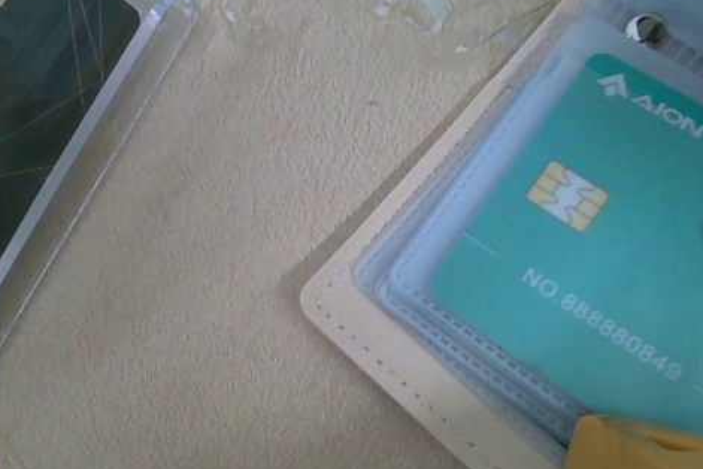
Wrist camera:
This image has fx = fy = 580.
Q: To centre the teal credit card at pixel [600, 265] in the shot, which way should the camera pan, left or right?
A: right
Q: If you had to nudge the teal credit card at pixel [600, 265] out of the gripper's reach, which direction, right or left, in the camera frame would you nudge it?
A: right
